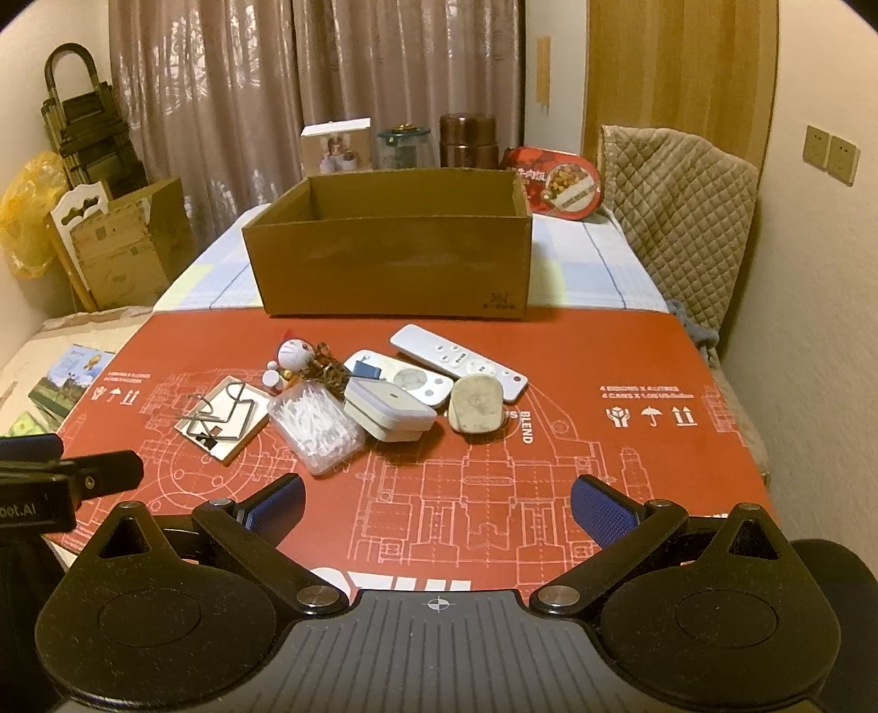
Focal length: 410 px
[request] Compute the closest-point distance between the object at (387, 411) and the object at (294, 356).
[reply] 83 mm.
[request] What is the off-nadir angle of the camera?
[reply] 50 degrees.
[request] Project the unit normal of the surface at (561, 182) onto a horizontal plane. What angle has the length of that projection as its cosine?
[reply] 14 degrees.
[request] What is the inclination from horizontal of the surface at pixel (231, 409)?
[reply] 1 degree.
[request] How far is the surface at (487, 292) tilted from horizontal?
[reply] 89 degrees.
